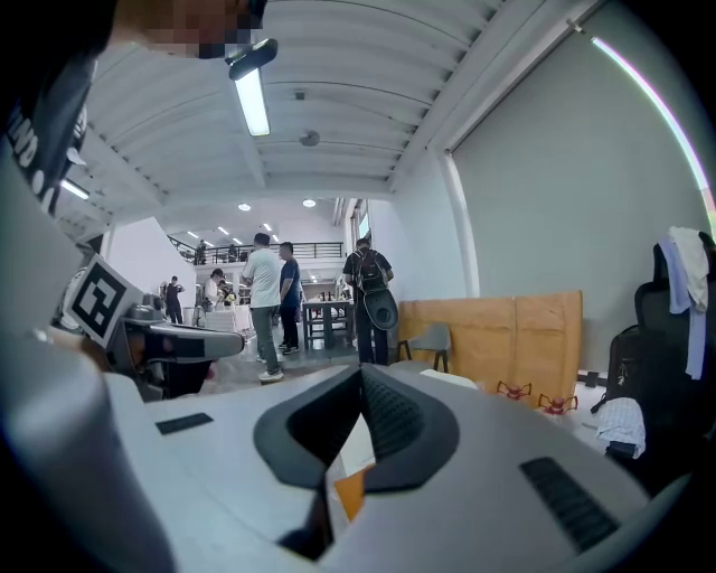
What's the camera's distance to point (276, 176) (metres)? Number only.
2.089
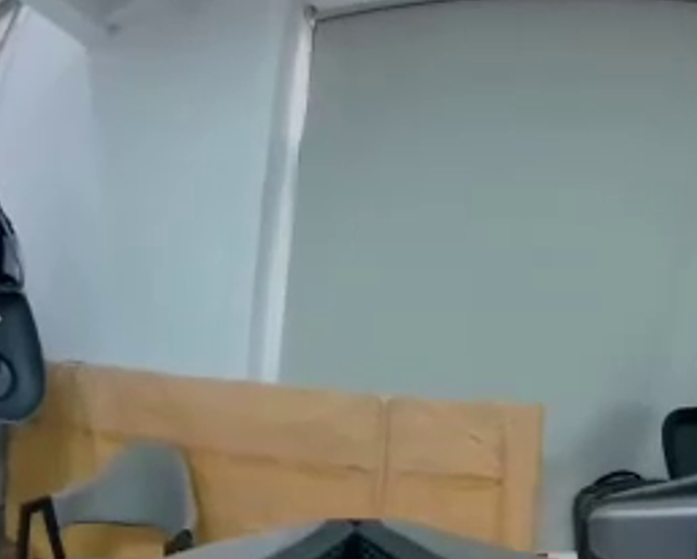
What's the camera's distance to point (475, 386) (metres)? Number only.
1.213
